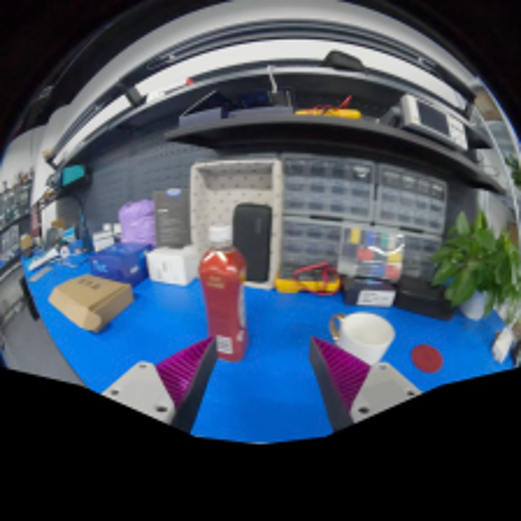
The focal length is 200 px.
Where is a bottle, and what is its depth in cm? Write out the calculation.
Position in the image: (224, 268)
Edge pixels: (206, 293), (243, 292)
Size in the image = sqrt((243 - 206)**2 + (293 - 292)**2) = 37 px
True size ~ 5.1 cm
Depth = focal length * true size / size in the image = 200 * 5.1 / 37 = 27.6 cm
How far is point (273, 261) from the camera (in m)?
0.543
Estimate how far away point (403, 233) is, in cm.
48.0
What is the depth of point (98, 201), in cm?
102.7
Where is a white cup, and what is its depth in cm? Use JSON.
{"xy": [368, 338], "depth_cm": 30.0}
